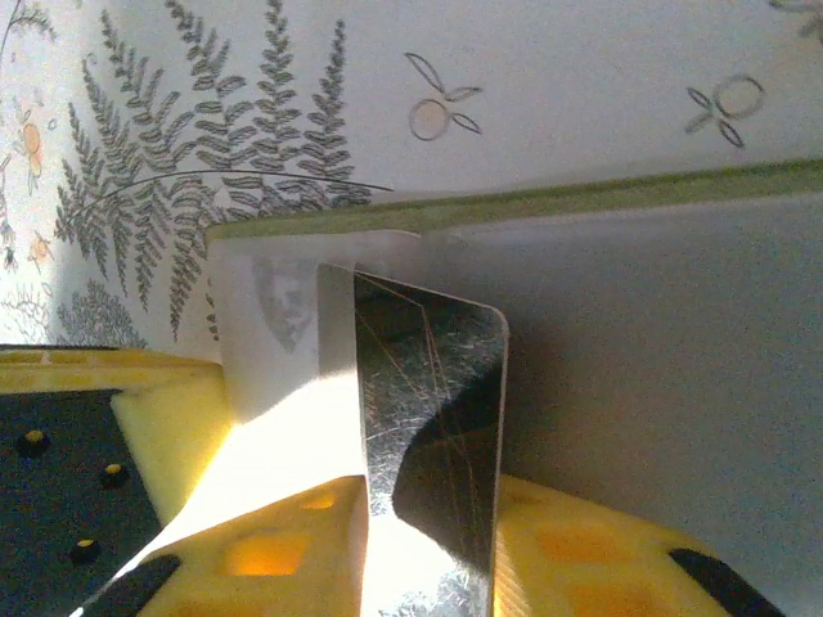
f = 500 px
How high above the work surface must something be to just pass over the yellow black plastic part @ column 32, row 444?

2 inches.

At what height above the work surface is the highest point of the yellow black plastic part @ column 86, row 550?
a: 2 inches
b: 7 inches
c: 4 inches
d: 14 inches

a

